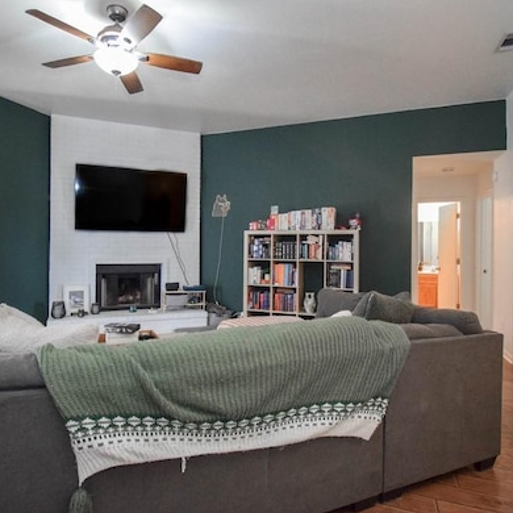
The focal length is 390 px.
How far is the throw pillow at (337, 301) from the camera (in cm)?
304.7
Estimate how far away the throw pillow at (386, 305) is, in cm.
207.2
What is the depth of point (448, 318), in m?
2.082
